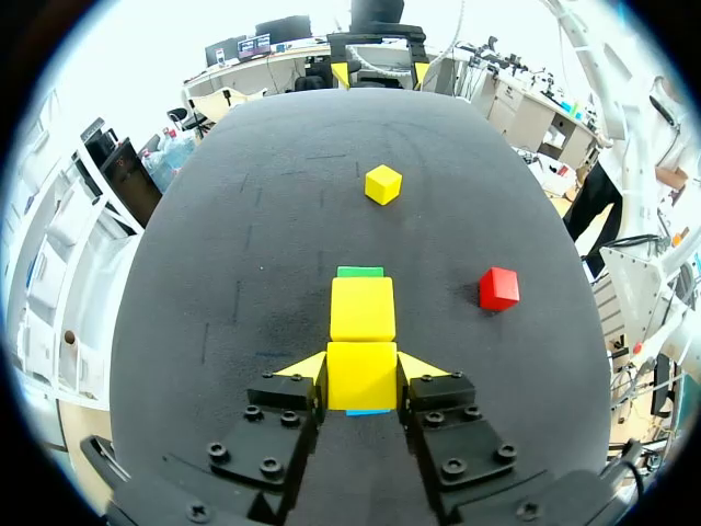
Input: Does the smooth yellow cube @ 362,300 stretch wider than 5 cm?
Output: No.
Input: Which is nearest the camera out of the smooth yellow cube @ 362,300 and the red cube @ 500,282?
Output: The smooth yellow cube.
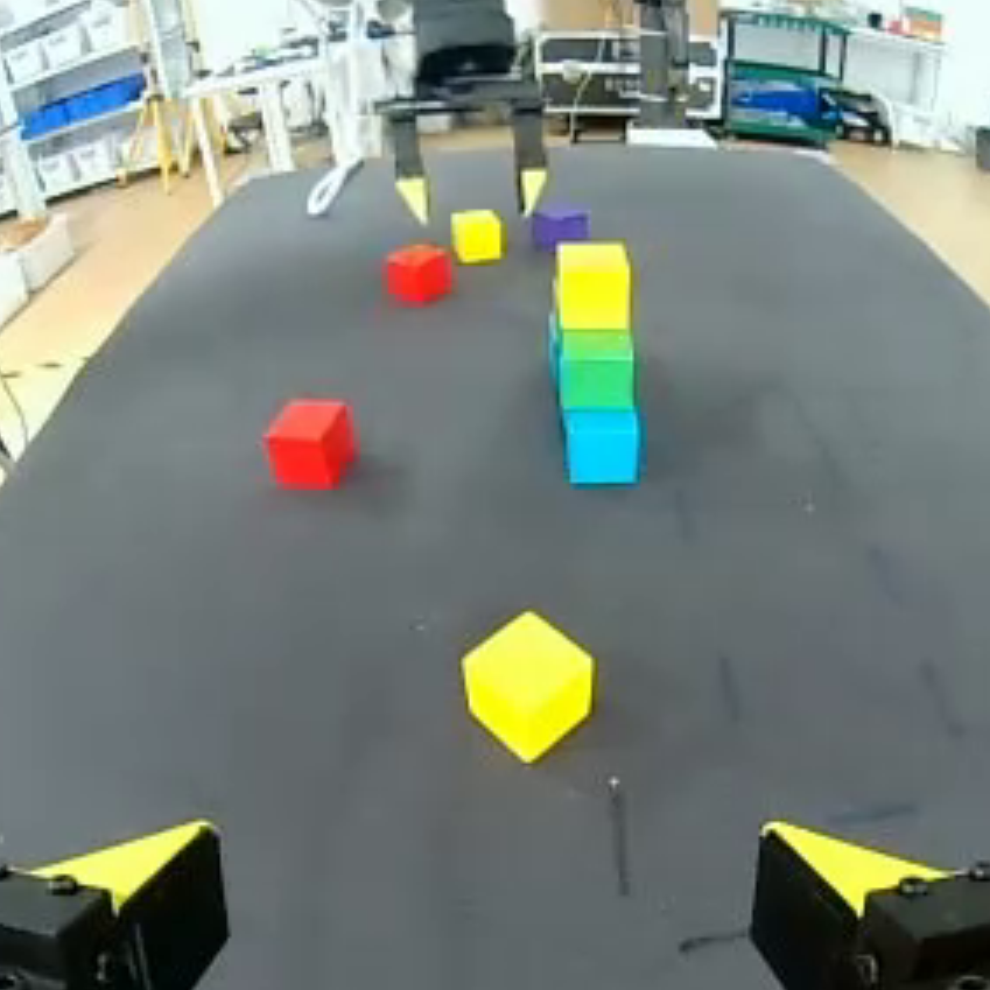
Input: Does the red cube @ 309,442 stretch wider than 6 cm?
Output: No.
Input: Which is nearest the camera out of the blue cube @ 599,435 and the yellow cube @ 529,680?
Output: The yellow cube.
